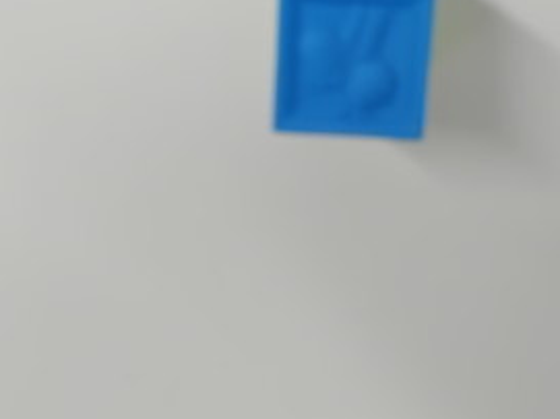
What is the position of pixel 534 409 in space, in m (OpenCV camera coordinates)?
(0.122, 0.097, 0.500)

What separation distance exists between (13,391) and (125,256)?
0.290ft

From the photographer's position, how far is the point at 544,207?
467 mm

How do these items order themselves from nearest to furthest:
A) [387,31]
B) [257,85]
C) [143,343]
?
[387,31] → [257,85] → [143,343]

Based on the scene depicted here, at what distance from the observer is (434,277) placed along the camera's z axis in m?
0.48

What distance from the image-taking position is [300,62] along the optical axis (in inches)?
14.02

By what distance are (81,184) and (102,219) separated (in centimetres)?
1.9

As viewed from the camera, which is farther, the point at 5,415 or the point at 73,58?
the point at 5,415

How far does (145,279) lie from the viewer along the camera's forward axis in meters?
0.49

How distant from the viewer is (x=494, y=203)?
1.538 ft

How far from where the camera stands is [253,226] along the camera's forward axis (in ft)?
1.58

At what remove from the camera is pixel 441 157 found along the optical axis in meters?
0.46

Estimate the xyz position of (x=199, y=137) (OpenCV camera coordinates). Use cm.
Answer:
(-3.6, -3.2, 47.1)

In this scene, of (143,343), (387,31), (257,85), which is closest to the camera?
(387,31)

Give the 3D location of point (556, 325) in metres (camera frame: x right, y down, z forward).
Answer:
(0.130, 0.055, 0.485)

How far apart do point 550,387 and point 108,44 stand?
0.851 feet

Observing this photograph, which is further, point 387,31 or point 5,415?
point 5,415

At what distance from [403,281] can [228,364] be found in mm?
93

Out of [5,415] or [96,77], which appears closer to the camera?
[96,77]

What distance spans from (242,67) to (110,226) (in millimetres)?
97

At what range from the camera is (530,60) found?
44.7 centimetres

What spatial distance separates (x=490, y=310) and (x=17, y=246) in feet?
0.72

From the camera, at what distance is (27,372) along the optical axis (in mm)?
515
